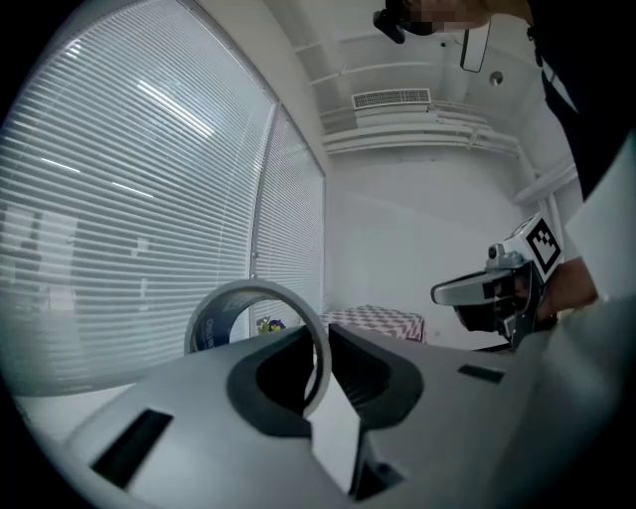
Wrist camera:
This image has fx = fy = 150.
The distance between the camera and the point at 337,165 comes out to 5 feet.
The distance from the point at 369,261 to the point at 416,295 is 2 feet.
From the viewpoint of this photo, the point at 242,321 is 2 feet away.
